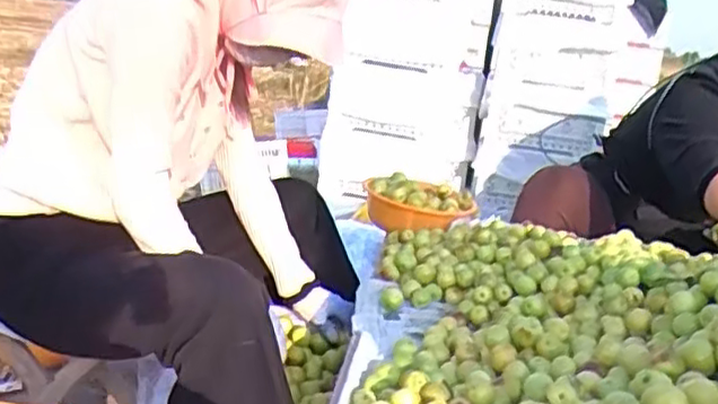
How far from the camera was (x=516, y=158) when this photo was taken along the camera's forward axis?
247.8 centimetres

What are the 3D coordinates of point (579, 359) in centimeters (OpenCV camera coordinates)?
(27.9, 19.9, 92.8)

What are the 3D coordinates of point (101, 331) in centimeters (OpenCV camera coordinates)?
(-34.8, 17.4, 99.1)

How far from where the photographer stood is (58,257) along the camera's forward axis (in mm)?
1060

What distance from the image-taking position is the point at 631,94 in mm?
2580

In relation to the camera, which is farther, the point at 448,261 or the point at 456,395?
the point at 448,261

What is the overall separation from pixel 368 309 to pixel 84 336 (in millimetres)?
454

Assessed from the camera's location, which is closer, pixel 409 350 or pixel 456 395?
pixel 456 395

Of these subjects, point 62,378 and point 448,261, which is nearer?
point 62,378

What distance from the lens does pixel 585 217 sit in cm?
187.6

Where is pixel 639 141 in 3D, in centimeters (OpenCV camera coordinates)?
(71.7, -15.4, 187.7)

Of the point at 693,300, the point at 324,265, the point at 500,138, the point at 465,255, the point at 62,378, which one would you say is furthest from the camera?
the point at 500,138

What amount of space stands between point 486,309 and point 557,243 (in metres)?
0.21

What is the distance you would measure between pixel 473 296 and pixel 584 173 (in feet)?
2.92

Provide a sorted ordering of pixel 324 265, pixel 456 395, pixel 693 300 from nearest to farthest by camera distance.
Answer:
pixel 456 395 < pixel 693 300 < pixel 324 265

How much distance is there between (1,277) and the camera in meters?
1.06

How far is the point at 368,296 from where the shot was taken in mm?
1273

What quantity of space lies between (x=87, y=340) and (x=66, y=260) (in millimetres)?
130

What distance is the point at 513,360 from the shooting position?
3.152 ft

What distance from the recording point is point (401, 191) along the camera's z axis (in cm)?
158.2

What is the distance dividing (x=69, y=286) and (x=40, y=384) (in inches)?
8.38

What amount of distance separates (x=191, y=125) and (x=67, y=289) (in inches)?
12.77

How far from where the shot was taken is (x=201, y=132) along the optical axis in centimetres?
123.3
